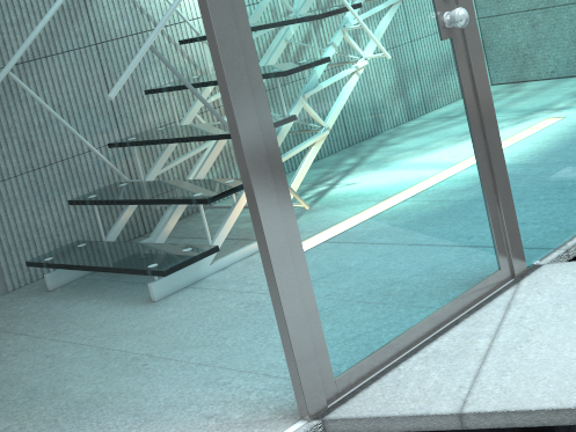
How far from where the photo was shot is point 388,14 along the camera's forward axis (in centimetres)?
236

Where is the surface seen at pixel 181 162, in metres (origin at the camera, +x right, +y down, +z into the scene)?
(-0.46, -0.23, 4.42)

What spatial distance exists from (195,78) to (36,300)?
1.11 m

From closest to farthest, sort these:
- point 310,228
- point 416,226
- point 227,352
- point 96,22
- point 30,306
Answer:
1. point 310,228
2. point 416,226
3. point 227,352
4. point 30,306
5. point 96,22

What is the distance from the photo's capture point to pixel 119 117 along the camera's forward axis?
421 centimetres

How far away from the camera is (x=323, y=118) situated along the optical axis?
2.21 metres

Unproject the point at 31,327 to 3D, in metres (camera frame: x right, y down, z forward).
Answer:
(-0.82, 0.35, 3.36)

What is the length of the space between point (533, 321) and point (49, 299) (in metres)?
1.88

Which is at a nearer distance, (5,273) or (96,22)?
(5,273)

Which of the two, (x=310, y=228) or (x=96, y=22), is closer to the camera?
(x=310, y=228)

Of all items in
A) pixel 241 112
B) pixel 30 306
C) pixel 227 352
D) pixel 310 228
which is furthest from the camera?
pixel 30 306

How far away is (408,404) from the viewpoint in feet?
7.01

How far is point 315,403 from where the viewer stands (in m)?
2.18

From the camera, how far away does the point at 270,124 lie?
6.88 feet

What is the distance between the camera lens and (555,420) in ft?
6.47

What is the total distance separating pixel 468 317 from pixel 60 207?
6.62ft

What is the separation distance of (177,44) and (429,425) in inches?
106

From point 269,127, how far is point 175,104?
237cm

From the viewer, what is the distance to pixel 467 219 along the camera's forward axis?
257 cm

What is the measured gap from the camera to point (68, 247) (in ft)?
12.7

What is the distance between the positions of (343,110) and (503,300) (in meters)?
0.69

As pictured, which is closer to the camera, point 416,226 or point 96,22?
point 416,226

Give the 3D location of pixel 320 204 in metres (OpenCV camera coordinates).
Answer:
(0.07, -0.03, 2.21)
